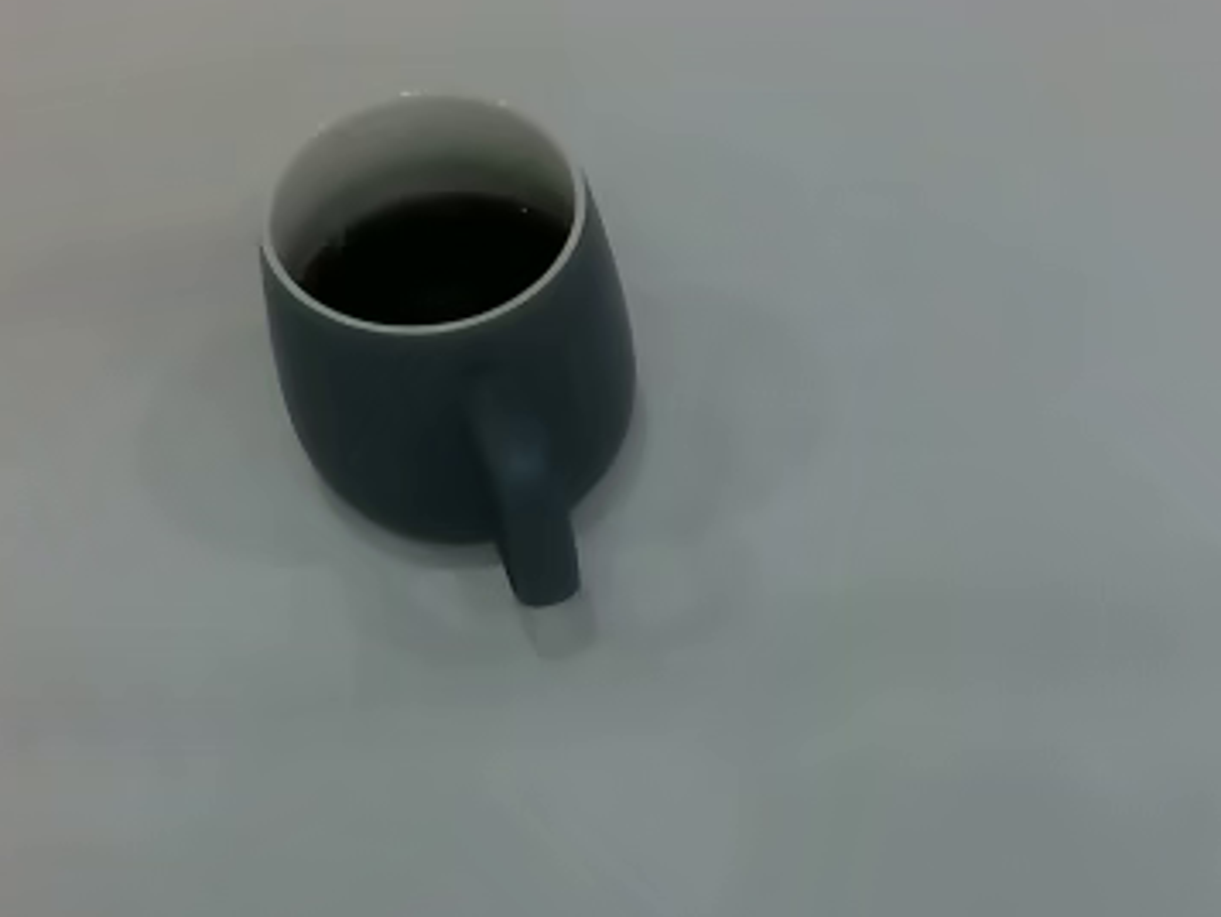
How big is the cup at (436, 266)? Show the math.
Actual size ≈ 12.2 cm
Edges: (403, 97), (493, 547)
Apparent size = √((493 - 403)² + (547 - 97)²) = 459 px
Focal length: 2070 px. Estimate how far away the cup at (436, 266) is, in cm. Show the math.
Depth = focal length · actual size / apparent size = 2070 · 12.2 / 459 = 55.0 cm
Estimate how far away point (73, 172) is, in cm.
64.6
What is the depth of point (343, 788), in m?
0.54
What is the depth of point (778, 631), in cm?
56.4
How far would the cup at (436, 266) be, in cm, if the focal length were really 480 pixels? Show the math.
Depth = focal length · actual size / apparent size = 480 · 12.2 / 459 = 12.8 cm
